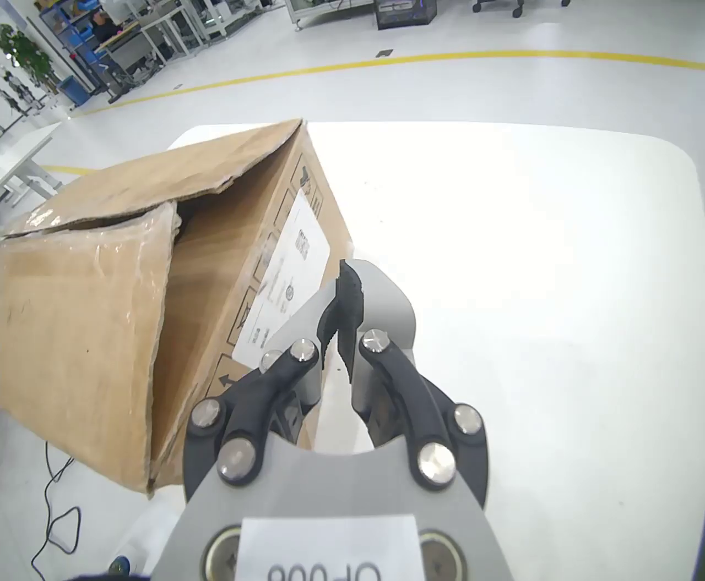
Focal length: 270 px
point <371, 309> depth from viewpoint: 9.7 cm
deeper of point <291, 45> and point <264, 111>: point <291, 45>
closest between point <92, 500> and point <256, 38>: point <92, 500>
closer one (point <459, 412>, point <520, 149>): point <459, 412>
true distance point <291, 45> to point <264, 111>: 125.0 cm
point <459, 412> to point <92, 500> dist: 144.0 cm
